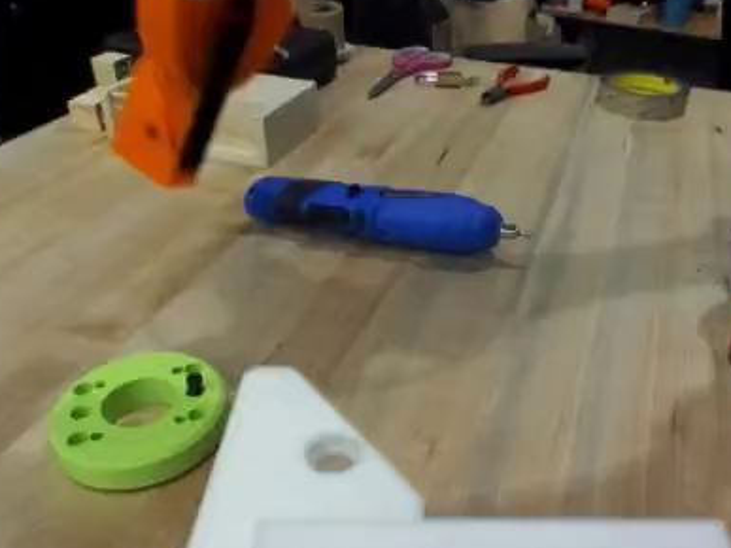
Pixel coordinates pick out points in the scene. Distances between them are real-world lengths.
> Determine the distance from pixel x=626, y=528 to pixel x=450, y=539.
27 mm
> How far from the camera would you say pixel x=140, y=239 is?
558 mm
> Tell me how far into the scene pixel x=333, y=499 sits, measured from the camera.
121 mm
